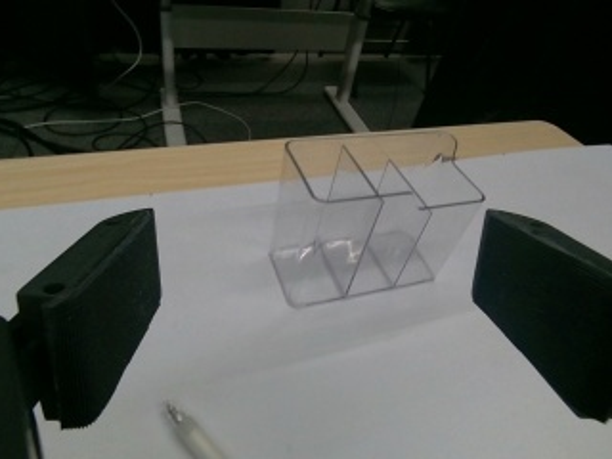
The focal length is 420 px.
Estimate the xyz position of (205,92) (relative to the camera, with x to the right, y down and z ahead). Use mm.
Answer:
(-424, -576, 1732)

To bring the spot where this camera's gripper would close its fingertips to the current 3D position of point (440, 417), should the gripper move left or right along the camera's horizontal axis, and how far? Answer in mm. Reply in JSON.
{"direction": "right", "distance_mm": 76}

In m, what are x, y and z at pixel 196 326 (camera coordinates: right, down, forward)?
(-0.073, 0.064, 0.273)

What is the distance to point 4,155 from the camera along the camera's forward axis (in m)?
1.28

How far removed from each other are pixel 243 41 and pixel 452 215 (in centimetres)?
146.9

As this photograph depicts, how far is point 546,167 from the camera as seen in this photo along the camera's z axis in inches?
19.28

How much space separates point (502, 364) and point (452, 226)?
0.10m

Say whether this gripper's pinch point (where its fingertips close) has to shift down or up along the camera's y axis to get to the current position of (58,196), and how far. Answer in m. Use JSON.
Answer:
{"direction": "up", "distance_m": 0.032}

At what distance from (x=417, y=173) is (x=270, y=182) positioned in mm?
141

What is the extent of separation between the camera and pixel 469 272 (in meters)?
0.35

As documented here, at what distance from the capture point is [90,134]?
1.43 metres

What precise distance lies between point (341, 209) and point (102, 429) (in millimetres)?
177

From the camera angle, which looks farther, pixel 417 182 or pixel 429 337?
pixel 417 182

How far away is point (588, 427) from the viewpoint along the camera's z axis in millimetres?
265

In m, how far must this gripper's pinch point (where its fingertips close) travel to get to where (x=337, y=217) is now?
0.13

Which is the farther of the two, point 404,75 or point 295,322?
point 404,75

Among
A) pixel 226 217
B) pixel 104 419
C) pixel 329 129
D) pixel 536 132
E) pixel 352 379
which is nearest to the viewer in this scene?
pixel 104 419

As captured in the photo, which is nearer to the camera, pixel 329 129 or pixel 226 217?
pixel 226 217

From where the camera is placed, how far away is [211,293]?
11.57 inches

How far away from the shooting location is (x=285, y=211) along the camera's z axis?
279mm

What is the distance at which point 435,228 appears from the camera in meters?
0.28

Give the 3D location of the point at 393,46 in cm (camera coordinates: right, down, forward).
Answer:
(46.0, -97.0, 221.7)

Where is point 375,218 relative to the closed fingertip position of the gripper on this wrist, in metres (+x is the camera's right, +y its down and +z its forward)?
(0.036, -0.008, 0.140)

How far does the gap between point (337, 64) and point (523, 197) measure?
190.6 cm

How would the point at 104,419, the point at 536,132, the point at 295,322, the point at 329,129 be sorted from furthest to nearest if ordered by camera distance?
the point at 329,129 > the point at 536,132 > the point at 295,322 > the point at 104,419

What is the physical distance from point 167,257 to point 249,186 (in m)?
0.11

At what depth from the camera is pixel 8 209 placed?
1.044ft
